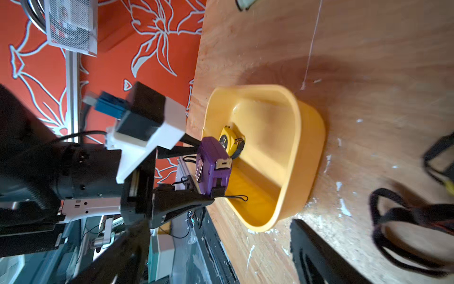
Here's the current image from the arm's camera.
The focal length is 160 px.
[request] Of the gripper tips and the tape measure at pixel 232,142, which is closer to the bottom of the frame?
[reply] The gripper tips.
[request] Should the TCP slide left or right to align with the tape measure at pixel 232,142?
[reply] Right.
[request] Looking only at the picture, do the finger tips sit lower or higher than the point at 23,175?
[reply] Lower.
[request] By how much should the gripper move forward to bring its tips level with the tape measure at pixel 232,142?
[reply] Roughly 226 millimeters.
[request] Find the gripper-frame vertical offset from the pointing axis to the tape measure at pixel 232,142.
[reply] Down by 65 millimeters.
